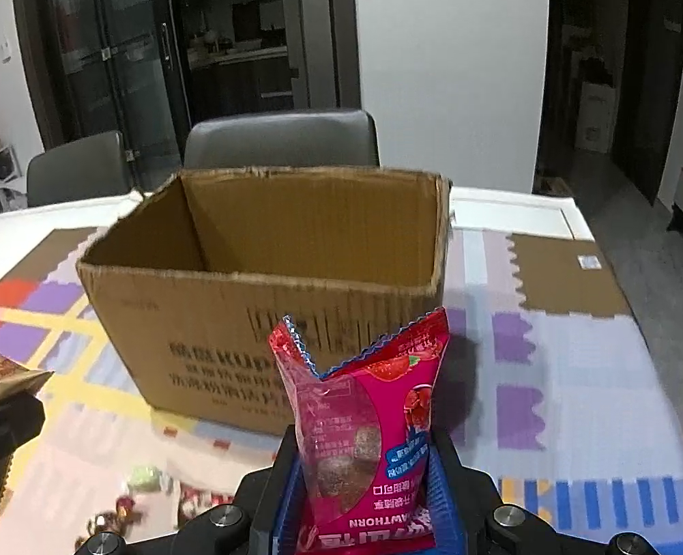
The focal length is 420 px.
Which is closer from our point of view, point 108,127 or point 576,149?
point 108,127

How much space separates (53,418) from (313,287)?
0.324 metres

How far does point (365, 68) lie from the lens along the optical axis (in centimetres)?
123.8

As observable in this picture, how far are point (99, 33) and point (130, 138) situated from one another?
537 mm

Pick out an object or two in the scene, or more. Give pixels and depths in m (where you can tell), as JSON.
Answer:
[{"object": "pink hawthorn snack bag", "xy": [366, 434], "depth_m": 0.095}, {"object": "box", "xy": [263, 323]}]

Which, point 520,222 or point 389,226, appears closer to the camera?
point 389,226

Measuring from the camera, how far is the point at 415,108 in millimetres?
1284

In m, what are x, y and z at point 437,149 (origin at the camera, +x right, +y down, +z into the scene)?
(0.317, -0.437, 1.349)

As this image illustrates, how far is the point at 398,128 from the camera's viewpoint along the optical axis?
1.337 metres

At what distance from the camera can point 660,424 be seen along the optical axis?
0.258 metres

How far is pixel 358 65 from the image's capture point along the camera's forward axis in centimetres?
123.8

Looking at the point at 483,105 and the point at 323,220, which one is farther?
the point at 483,105

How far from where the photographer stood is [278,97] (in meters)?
3.244

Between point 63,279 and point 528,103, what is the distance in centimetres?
132.2

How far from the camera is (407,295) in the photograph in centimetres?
18.5

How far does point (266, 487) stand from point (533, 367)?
31.0cm

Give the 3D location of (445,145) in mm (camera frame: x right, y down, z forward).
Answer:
(340, -447, 1338)

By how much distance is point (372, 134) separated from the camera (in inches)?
26.71
